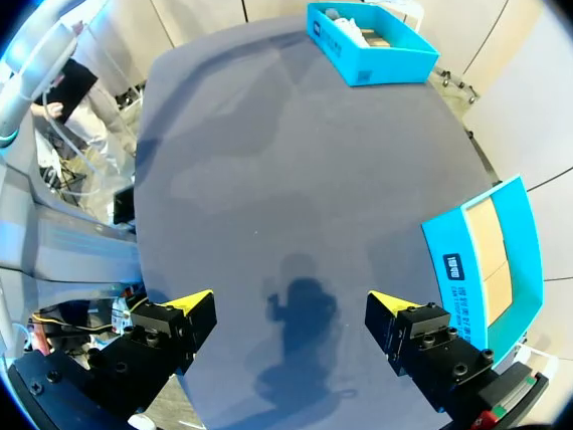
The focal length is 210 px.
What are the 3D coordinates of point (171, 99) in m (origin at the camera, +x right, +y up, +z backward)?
(-0.370, 0.368, -0.531)

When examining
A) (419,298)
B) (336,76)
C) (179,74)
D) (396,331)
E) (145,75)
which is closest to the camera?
(396,331)

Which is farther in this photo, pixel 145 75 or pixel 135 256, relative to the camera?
pixel 145 75

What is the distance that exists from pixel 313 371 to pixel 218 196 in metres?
0.420

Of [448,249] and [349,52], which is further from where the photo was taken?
[349,52]

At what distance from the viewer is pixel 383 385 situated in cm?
31.8

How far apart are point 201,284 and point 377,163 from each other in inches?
18.23

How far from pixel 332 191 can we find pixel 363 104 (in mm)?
269

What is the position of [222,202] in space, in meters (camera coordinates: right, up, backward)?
(-0.135, 0.027, -0.435)

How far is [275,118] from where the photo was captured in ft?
1.569

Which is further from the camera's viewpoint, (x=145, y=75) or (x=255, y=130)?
(x=145, y=75)

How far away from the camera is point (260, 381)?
1.121ft

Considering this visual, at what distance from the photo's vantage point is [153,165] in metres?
0.475

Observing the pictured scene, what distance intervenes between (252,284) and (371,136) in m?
0.426

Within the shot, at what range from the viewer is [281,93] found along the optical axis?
19.59 inches

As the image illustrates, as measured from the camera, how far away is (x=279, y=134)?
46.6cm

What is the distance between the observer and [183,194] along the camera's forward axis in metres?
0.447

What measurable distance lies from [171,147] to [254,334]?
1.621ft

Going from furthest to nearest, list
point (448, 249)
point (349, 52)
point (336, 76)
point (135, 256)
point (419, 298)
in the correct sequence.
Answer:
point (135, 256) → point (336, 76) → point (349, 52) → point (419, 298) → point (448, 249)

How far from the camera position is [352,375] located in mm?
333

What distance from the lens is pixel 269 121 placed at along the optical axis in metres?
0.477

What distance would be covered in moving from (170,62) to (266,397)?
1136 millimetres

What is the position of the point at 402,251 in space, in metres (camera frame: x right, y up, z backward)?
(0.241, -0.076, -0.388)
